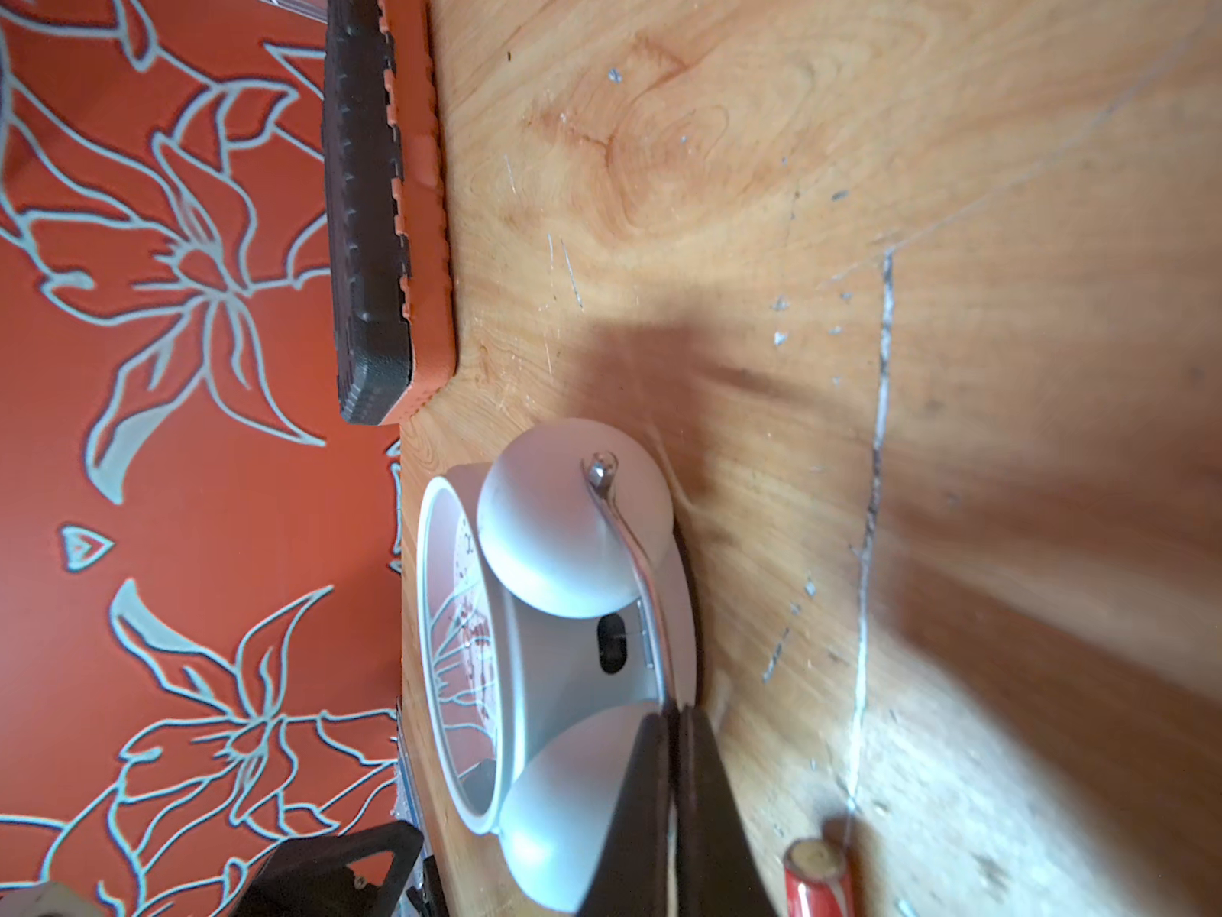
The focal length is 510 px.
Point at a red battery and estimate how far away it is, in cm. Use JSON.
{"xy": [816, 870], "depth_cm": 10.5}
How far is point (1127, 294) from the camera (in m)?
0.069
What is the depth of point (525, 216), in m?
0.240
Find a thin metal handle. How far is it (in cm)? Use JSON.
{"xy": [602, 463], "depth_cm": 13.0}
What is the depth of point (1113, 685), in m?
0.072
